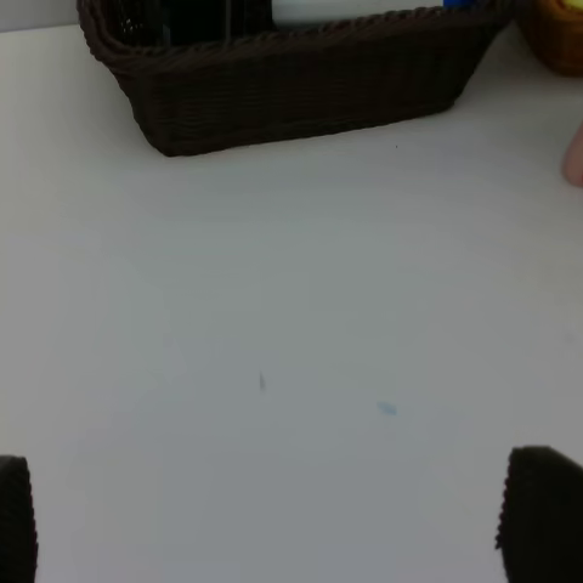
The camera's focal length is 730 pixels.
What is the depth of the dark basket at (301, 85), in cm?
52.4
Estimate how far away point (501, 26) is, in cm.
49.6
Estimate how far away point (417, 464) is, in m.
0.406
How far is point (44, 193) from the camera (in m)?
0.521
